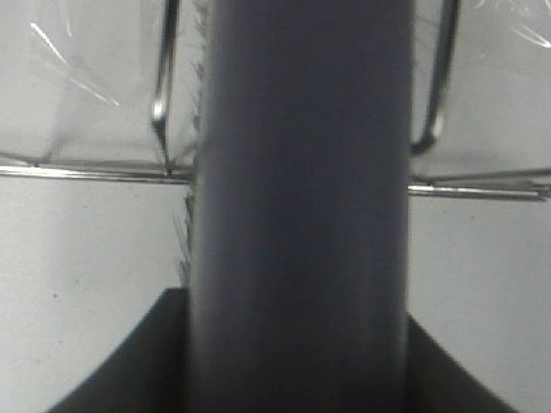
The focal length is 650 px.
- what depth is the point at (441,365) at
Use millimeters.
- 91 mm
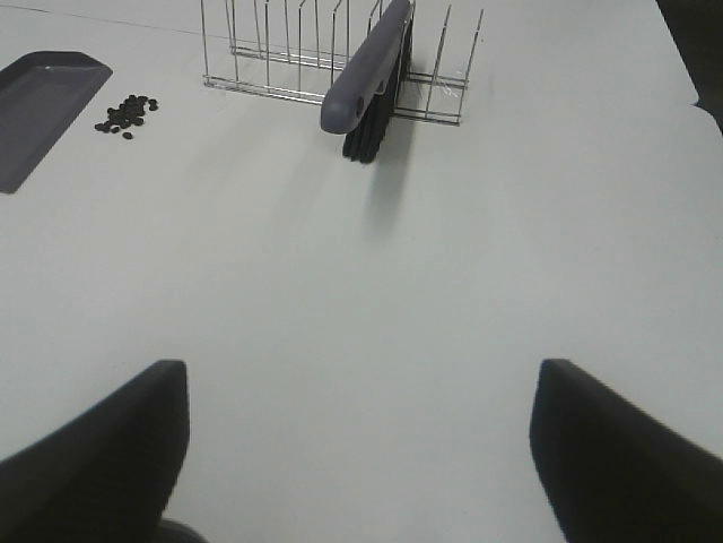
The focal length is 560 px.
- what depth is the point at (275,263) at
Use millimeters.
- 483 mm
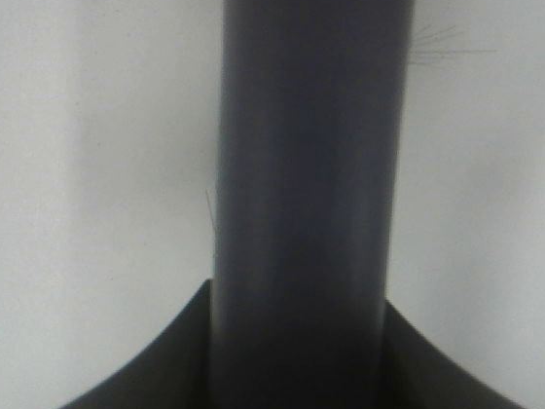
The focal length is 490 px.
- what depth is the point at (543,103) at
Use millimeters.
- 186 mm
